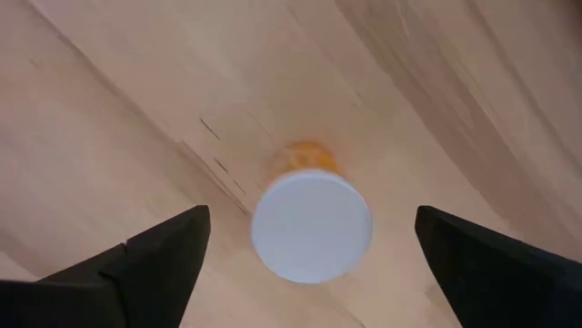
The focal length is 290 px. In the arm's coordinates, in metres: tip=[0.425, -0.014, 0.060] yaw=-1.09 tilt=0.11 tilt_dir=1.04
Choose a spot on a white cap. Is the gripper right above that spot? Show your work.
White cap: pixel (312, 220)
Where the gripper would land: (317, 216)
Offset right in the image ≈ -0.002 m
Offset up in the image ≈ 0.000 m
Image right, in the arm's axes = (cos(yaw), sin(yaw)) = (cos(-1.09), sin(-1.09)) = (0.462, -0.887)
Image up, in the arm's axes = (-sin(yaw), cos(yaw)) = (0.887, 0.462)
Move = offset right × image right + offset up × image up = -0.002 × (0.462, -0.887) + 0.000 × (0.887, 0.462) = (-0.001, 0.002) m
Target = tip + move = (0.425, -0.014) + (-0.001, 0.002) = (0.424, -0.012) m
Distance to move = √((-0.001)² + 0.002²) = 0.002 m
Lined up (within 0.02 m)? 0.002 < 0.02, so yes
